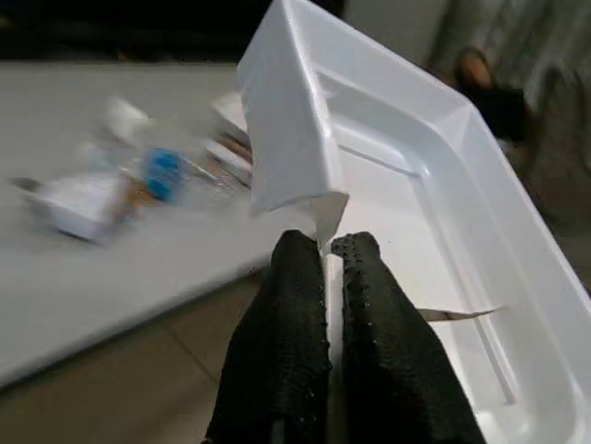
**Question:** Camera distance of pixel (534, 383)? In metres, please.
**Answer:** 0.155 metres

**Question:** For this image, is the camera closer to pixel (102, 339) or not, when compared with pixel (248, 56)?
**Answer:** no

**Question:** Tell me the distance from the viewpoint to pixel (429, 169). In metres, please.
**Answer:** 0.210 metres

**Question:** Which is the more faraway one, pixel (63, 337) or pixel (567, 381)?
**Answer:** pixel (63, 337)

**Question:** Work out how far pixel (285, 254) is from the camera's viewpoint. In metres, please.
**Answer:** 0.080 metres

**Question:** what's the real distance pixel (285, 254) to pixel (63, 337)
In metres, please.
**Answer:** 0.228 metres

**Question:** What is the Euclidean distance between pixel (102, 339) and pixel (534, 383)? In metres, please.
**Answer:** 0.245 metres

